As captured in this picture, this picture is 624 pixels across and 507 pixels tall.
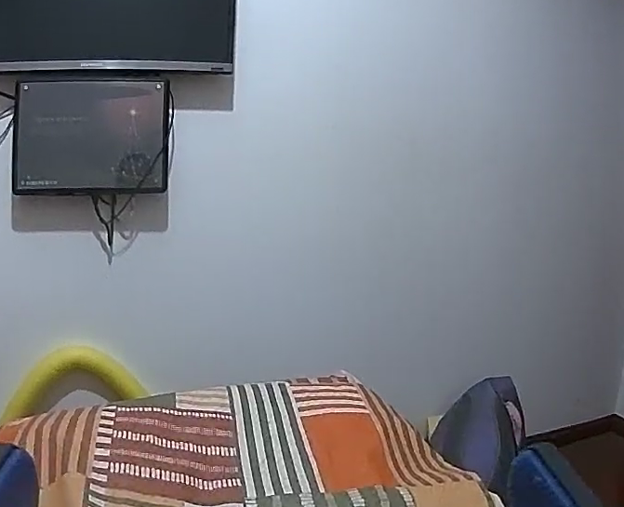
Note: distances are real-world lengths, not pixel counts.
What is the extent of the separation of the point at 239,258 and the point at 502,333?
97.1cm

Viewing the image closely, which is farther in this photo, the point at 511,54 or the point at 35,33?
the point at 511,54

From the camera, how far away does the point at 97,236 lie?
141.4cm

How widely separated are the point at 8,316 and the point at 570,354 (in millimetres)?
1955

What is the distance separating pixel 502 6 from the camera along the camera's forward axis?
1.76 meters

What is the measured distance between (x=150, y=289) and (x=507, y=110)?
4.177ft

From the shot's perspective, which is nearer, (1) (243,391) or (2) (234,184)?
(1) (243,391)

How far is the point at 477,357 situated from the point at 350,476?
4.131ft

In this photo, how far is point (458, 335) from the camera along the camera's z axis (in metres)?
1.84

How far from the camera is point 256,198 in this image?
155.0cm

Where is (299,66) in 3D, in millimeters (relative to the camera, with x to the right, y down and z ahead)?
(-29, -524, 1546)

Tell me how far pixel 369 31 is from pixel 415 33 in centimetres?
15.7

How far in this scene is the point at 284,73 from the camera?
5.035 feet

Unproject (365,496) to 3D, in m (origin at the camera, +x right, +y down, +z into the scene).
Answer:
(0.072, 0.314, 0.695)

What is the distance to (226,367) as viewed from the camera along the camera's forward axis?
5.179ft

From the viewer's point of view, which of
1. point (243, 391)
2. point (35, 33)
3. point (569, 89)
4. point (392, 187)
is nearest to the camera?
point (243, 391)

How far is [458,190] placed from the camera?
1770 millimetres

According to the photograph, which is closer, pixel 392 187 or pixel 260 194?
pixel 260 194

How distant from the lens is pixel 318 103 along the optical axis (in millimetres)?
1578

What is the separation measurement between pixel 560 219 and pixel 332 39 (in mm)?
1036

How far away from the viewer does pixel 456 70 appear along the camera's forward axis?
172.0 centimetres

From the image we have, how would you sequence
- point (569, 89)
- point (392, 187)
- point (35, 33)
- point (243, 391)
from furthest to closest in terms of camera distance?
point (569, 89)
point (392, 187)
point (35, 33)
point (243, 391)

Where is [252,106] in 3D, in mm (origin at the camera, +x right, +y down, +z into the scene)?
(-158, -400, 1516)
